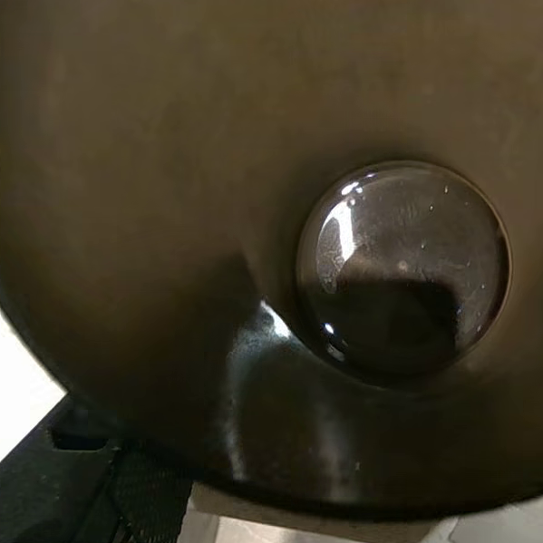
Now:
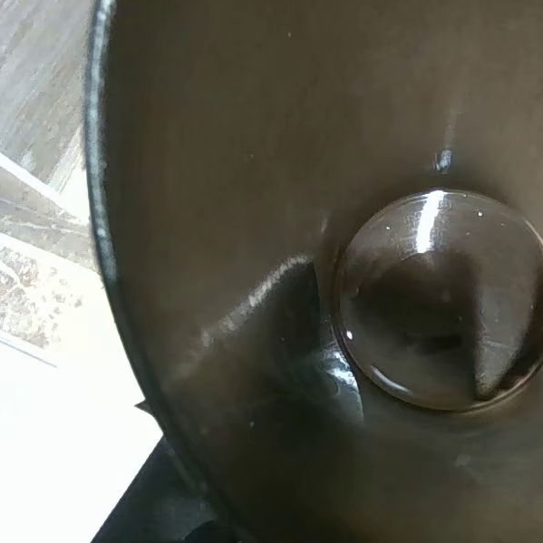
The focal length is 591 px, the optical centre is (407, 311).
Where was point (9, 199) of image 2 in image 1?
out of view
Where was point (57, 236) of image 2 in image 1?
out of view
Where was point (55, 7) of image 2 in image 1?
out of view
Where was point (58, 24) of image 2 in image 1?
out of view
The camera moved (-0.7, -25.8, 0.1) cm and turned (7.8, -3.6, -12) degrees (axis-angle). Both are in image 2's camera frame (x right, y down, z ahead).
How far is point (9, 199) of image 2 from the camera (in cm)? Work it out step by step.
Same point in image 1: out of view, so can't triangulate
Estimated depth ≈ 51.7 cm
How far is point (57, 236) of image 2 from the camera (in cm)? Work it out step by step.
Same point in image 1: out of view, so can't triangulate
Estimated depth ≈ 51.0 cm
